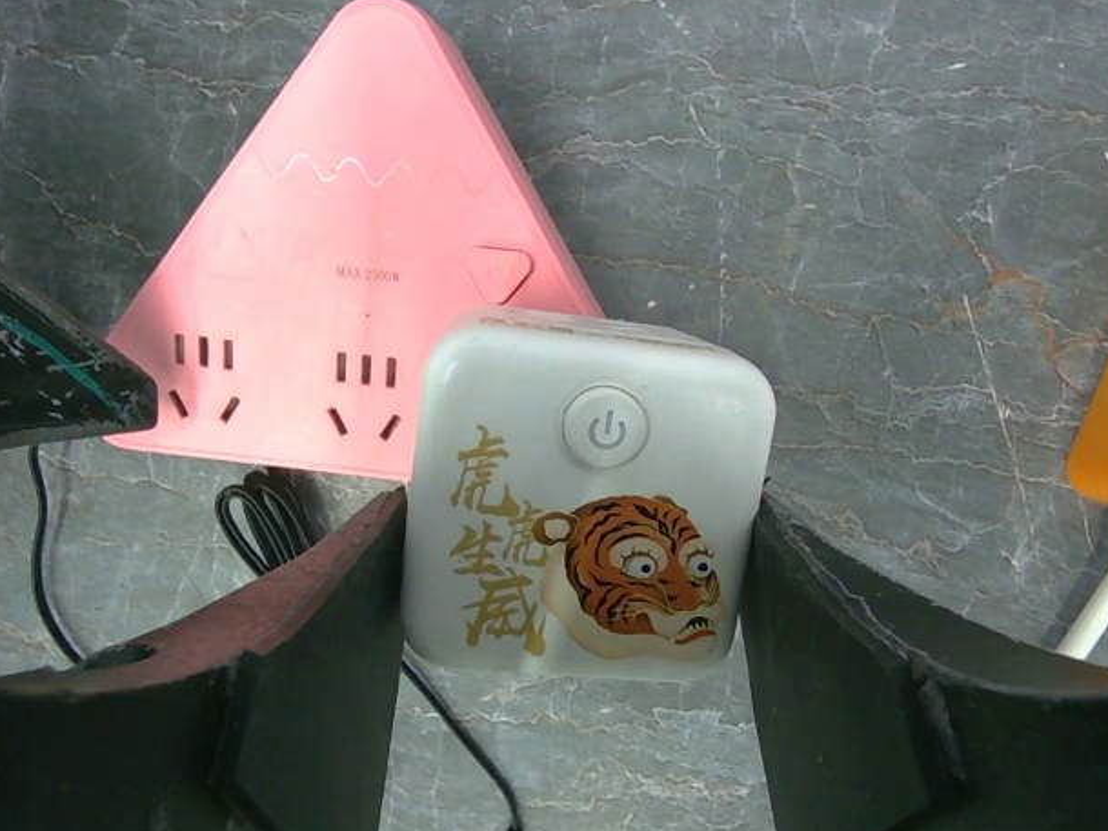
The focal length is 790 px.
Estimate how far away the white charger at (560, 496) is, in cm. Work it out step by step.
Real span ≈ 5.3 cm
Edges: (413, 476), (750, 523)
Span in pixels = √((750 − 413)² + (523 − 476)²) = 340 px
Distance = focal length × real span ÷ span in pixels = 790 × 5.3 ÷ 340 = 12.3 cm
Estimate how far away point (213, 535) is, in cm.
23.4
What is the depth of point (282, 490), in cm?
22.4
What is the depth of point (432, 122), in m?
0.182
